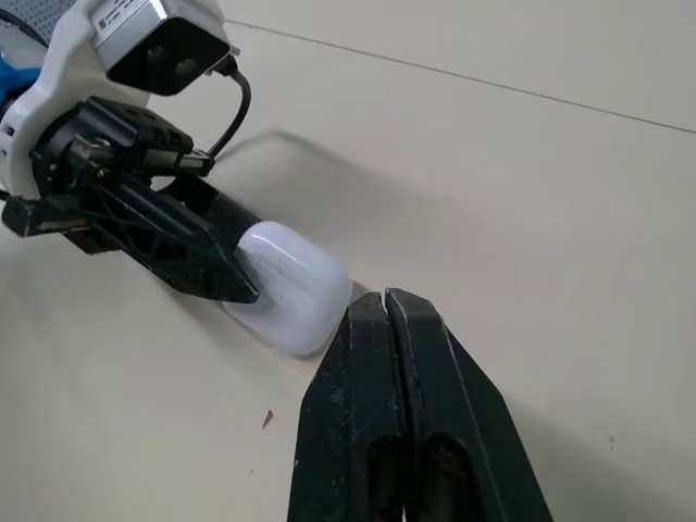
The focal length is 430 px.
depth at pixel 14,297: 27.1 cm
lens-to-pixel 179,47 distance: 16.4 cm
pixel 148,136 depth value: 17.1 cm
spatial distance pixel 14,297 to pixel 61,182: 15.6 cm
